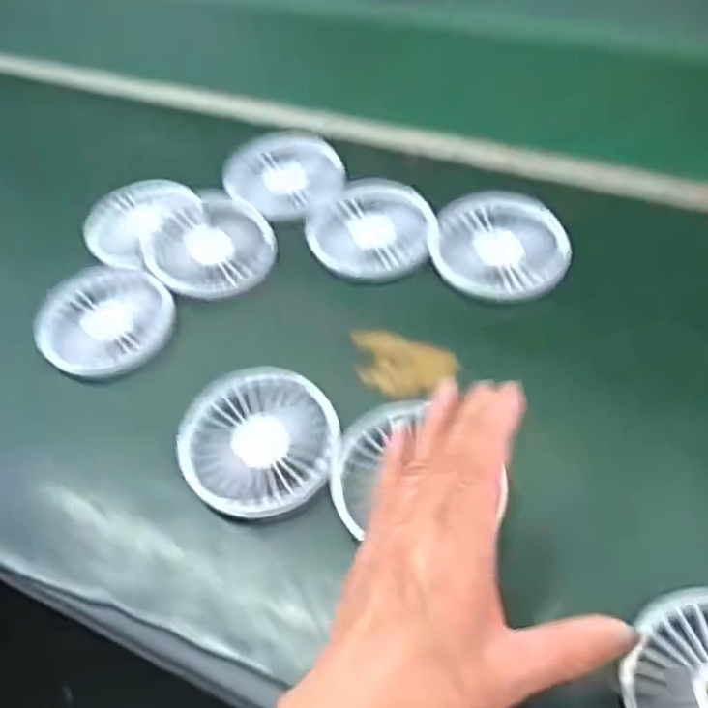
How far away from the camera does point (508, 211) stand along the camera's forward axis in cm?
50.2

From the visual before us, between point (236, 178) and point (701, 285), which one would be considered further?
point (236, 178)

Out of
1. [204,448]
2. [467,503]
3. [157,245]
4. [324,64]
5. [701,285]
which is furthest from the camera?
[324,64]

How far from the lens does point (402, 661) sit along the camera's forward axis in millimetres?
273

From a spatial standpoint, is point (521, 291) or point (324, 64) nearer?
point (521, 291)

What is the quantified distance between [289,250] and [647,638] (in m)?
0.335

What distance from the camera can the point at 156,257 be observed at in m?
0.512

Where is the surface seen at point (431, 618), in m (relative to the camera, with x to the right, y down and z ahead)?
(0.029, 0.100, 0.275)

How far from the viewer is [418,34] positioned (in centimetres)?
78.9

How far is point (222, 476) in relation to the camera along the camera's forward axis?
0.405 metres

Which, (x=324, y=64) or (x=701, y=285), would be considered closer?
(x=701, y=285)

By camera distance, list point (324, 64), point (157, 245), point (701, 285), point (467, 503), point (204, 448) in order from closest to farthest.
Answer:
point (467, 503)
point (204, 448)
point (701, 285)
point (157, 245)
point (324, 64)

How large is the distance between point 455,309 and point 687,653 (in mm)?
251

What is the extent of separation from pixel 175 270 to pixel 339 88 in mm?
404

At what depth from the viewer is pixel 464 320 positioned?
19.36 inches

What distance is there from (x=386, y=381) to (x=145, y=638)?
194 millimetres

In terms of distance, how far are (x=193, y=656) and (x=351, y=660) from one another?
0.116 m

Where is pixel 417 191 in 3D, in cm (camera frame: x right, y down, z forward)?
(4.7, -12.0, 53.3)

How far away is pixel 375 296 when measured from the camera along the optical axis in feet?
1.663

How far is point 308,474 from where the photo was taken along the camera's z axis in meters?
0.403

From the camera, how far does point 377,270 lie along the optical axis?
0.497 metres

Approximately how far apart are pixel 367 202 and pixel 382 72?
1.127 ft

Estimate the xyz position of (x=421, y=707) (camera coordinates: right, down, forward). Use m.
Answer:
(0.025, 0.131, 0.268)
